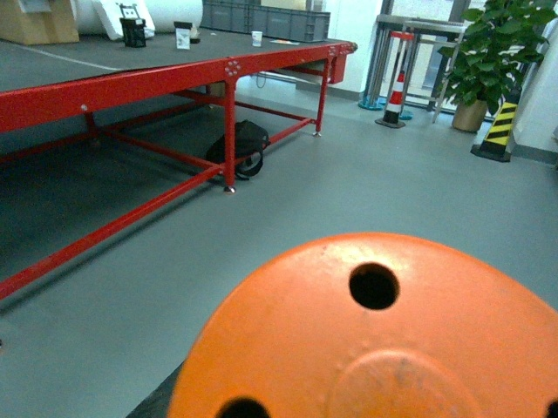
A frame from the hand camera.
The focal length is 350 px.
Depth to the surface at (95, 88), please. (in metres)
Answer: 1.195 m
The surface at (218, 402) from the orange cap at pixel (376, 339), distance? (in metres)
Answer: 0.036 m
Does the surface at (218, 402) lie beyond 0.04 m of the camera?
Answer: yes
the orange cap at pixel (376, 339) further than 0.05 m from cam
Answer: yes
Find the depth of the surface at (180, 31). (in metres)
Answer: 1.878 m
